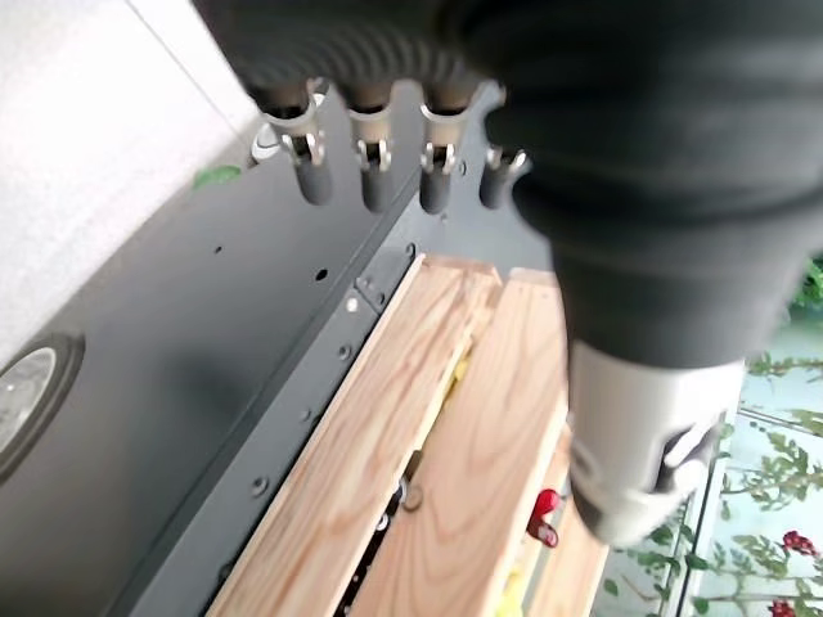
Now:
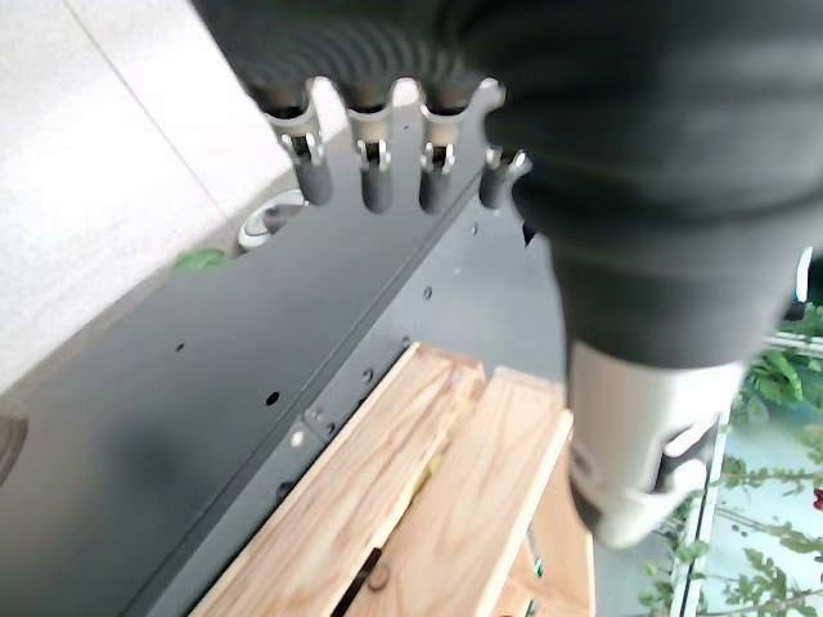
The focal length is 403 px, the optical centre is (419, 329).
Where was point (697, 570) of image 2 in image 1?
[723, 454]
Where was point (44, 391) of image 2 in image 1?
[93, 307]
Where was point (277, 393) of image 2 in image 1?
[325, 270]
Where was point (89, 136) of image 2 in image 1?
[90, 48]
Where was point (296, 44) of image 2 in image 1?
on the gripper
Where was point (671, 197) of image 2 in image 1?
on the gripper
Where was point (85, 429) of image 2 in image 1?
[143, 329]
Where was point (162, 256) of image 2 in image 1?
[180, 176]
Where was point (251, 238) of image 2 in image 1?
[263, 150]
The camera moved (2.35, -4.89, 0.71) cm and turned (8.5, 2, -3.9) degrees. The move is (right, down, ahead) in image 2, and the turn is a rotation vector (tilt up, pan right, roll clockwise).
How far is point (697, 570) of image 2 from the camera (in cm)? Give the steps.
Same point in image 1: (723, 454)
Lens distortion: small
With the camera's turn undone = (723, 454) rotated by (-8.5, -2, 3.9) degrees = (708, 540)
Parallax in y = 540 - 570 = -30 px
Pixels from centre = 540 - 329 = 211 px
Depth = (focal length * move down - pixels from centre * move ahead) / parallax = (403 * (-4.89) - 211 * 0.71) / (-30) = (-1970.67 - 149.81) / (-30) = -2120.48 / (-30) = 70.7 cm
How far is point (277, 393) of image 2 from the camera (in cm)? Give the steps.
Same point in image 1: (325, 270)
Lens distortion: small
With the camera's turn undone = (325, 270) rotated by (-8.5, -2, 3.9) degrees = (313, 323)
Parallax in y = 323 - 393 = -70 px
Pixels from centre = 323 - 329 = -6 px
Depth = (focal length * move down - pixels from centre * move ahead) / parallax = (403 * (-4.89) - (-6) * 0.71) / (-70) = (-1970.67 - (-4.26)) / (-70) = -1966.41 / (-70) = 28.1 cm
